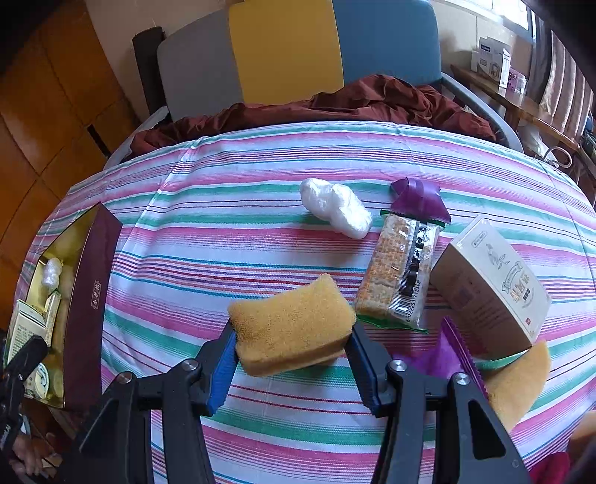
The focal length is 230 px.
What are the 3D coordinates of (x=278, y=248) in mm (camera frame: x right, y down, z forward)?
(-13, -11, 204)

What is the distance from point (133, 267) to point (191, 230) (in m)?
0.09

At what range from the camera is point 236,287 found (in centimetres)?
18.9

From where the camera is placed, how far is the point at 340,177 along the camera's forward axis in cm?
24.0

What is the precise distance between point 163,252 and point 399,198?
0.25 meters

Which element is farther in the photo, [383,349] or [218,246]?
[218,246]

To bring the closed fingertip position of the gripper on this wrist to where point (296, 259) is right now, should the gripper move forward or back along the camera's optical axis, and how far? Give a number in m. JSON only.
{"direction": "forward", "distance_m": 0.066}

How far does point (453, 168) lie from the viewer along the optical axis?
22.5 cm

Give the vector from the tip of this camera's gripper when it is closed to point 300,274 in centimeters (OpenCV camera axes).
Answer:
(0.5, -2.5, 5.8)

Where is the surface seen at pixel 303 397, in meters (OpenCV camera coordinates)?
(0.007, 0.094, 0.136)

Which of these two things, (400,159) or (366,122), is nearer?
(400,159)

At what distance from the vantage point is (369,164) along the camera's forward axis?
0.25 m

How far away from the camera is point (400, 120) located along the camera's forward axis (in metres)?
0.38

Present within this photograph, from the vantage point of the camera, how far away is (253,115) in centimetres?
33.8

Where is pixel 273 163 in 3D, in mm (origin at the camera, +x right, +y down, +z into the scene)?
(-25, -123, 273)

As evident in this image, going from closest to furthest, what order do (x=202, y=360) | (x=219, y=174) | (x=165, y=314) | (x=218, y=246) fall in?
(x=202, y=360) → (x=165, y=314) → (x=218, y=246) → (x=219, y=174)

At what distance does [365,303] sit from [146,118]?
1639 mm

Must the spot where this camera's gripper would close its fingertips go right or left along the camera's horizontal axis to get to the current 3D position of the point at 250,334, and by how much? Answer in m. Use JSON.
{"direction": "left", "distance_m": 0.021}

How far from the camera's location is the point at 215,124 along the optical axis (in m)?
0.36

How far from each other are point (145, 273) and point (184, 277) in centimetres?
5.9

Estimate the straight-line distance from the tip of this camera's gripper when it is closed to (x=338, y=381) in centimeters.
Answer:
5.6

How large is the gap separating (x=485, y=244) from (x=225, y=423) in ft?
0.75

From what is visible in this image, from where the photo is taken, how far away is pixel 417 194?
0.577 ft

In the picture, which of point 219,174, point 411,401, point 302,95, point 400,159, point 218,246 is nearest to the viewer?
point 411,401

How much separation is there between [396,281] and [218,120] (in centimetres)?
41.7

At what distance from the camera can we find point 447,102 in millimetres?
366

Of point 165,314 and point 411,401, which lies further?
point 165,314
